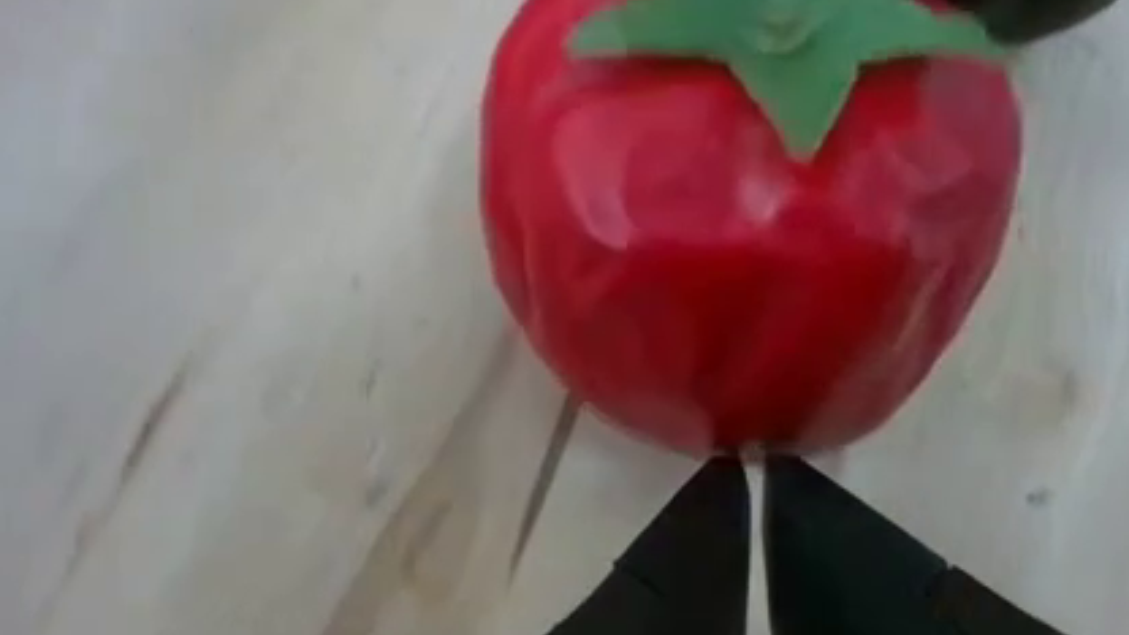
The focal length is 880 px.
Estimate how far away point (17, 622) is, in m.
0.12
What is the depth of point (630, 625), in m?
0.06
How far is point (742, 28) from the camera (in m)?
0.09
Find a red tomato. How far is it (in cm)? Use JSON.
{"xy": [739, 283], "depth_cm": 8.8}
